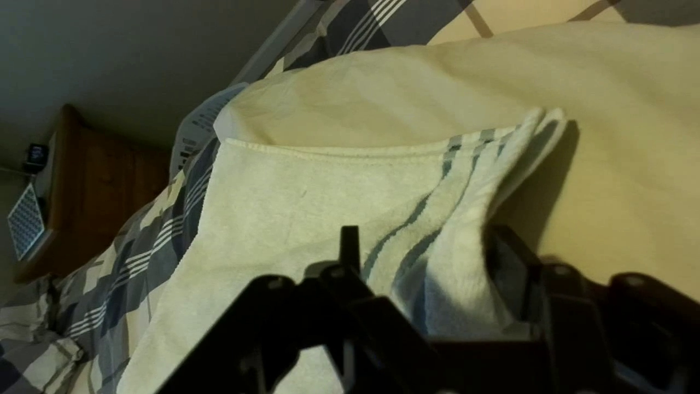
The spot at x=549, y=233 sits 8.0 inches from the camera.
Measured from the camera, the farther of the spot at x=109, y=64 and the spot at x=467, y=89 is the spot at x=109, y=64.
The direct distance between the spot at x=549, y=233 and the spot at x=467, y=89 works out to 4.7 inches.
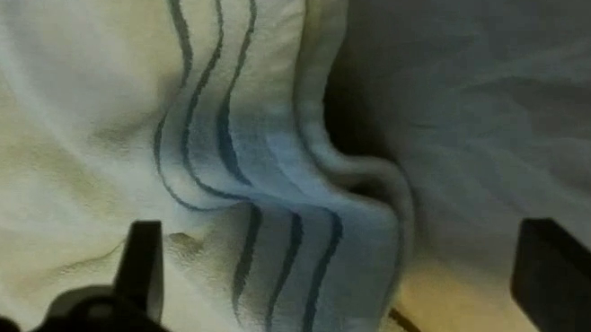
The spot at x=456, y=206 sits 10.3 inches from the camera.
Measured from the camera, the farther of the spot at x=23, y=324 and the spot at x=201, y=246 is the spot at x=23, y=324.
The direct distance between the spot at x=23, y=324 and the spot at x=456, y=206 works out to 12.0 inches.
